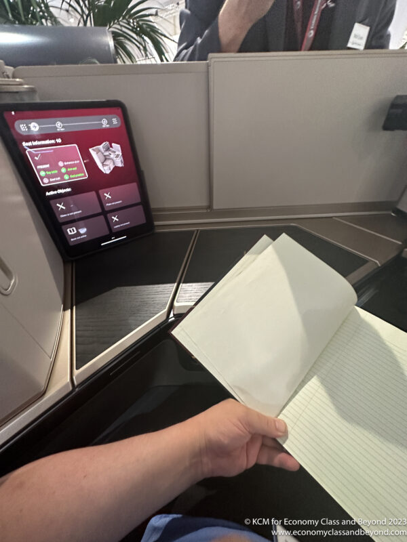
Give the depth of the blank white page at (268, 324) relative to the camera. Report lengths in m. The camera is 0.316 m from the blank white page at (268, 324).
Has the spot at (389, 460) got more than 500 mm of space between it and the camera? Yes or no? No
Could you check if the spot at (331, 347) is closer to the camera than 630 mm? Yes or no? Yes
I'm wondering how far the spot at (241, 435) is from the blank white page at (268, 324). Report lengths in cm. Looks like 12.7 cm.
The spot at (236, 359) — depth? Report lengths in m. Around 0.302 m.
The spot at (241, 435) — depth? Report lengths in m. Approximately 0.300 m.
